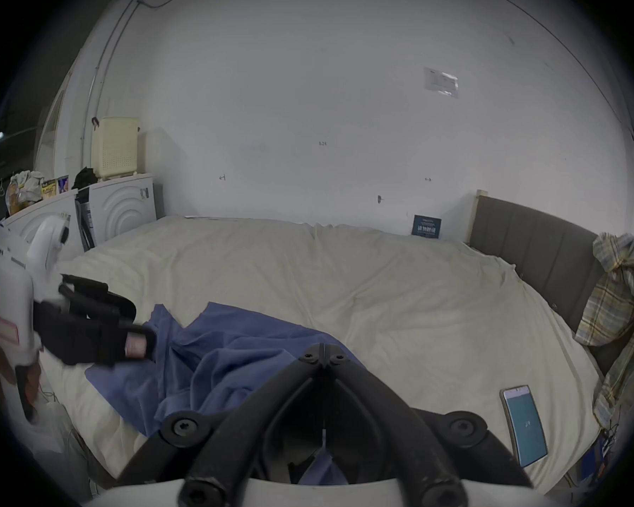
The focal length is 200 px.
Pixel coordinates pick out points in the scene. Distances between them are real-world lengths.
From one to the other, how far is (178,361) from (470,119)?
1573 millimetres

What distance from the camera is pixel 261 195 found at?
1.168 meters

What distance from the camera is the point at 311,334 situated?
32.0cm

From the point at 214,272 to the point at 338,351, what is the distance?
52.0cm

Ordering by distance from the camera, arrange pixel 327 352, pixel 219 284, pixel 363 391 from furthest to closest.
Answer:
pixel 219 284 > pixel 327 352 > pixel 363 391

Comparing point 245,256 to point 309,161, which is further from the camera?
point 309,161

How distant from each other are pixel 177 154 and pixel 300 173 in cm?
99.3

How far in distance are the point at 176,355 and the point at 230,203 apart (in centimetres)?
115.6

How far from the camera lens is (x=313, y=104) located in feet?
3.057

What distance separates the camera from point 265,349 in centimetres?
23.8

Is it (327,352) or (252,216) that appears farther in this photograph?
(252,216)

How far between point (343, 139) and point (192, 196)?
3.606 ft

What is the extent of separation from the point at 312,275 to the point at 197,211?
119.0cm

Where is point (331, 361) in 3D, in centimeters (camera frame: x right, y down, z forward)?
(0.7, 5.2, 8.8)

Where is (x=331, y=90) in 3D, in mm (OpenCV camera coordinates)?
(73, -915, 885)

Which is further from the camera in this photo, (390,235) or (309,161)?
(309,161)

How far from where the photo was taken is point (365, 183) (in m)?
1.052

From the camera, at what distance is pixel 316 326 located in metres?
0.367

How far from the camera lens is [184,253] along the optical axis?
0.623 m

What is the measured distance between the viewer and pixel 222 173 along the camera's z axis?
115.7cm

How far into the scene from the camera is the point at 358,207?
3.628ft

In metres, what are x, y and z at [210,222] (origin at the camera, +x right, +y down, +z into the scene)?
(-0.594, -0.171, 1.012)

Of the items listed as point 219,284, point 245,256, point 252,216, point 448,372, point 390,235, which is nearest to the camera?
point 448,372
